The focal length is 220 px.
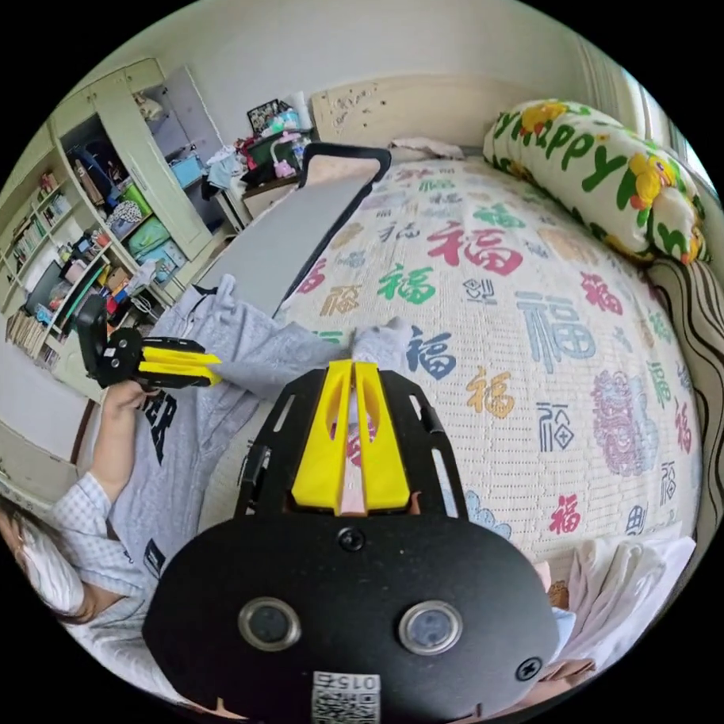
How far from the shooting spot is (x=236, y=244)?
0.77 metres

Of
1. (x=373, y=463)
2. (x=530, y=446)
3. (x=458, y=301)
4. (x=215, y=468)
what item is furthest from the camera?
(x=458, y=301)

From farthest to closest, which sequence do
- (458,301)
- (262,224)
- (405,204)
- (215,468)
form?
(262,224) → (405,204) → (458,301) → (215,468)

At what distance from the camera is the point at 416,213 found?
1.983 ft

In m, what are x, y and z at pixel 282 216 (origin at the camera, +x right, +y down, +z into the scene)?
(-0.342, -0.644, 0.830)

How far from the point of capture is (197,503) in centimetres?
26.0

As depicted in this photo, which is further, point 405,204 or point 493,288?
point 405,204

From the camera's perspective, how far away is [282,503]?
54 mm

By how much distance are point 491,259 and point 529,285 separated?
10.3cm

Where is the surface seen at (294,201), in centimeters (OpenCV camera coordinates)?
(-32.8, -80.1, 92.5)

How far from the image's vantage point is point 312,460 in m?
0.07

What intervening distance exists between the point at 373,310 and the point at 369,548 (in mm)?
389

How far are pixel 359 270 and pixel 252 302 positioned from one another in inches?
10.59

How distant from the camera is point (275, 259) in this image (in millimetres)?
595

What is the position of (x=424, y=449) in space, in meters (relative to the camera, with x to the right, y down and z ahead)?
(0.022, 0.030, 0.072)

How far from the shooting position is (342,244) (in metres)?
0.57

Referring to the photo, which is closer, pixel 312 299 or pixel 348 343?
pixel 348 343

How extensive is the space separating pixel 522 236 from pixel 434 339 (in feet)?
1.50

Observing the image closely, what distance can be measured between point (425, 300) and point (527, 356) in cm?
19.9

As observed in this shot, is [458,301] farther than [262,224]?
No

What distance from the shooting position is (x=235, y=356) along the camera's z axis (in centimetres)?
39.3

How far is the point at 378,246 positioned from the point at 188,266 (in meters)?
2.45

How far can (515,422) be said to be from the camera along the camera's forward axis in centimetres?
25.6
